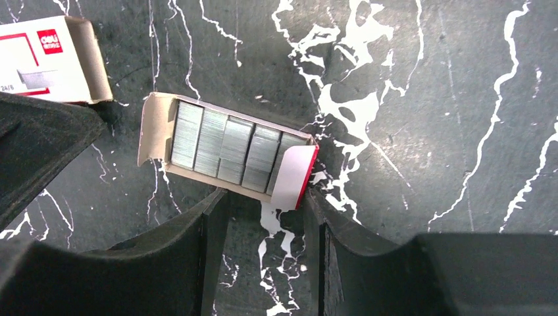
Tell me how long the cardboard box at (161, 102) is, end to end. [centimetres] A rough figure will do.
close to 8 centimeters
Could a parallel gripper set to 2 centimeters close around the cardboard box at (161, 102)? Answer yes or no.
no
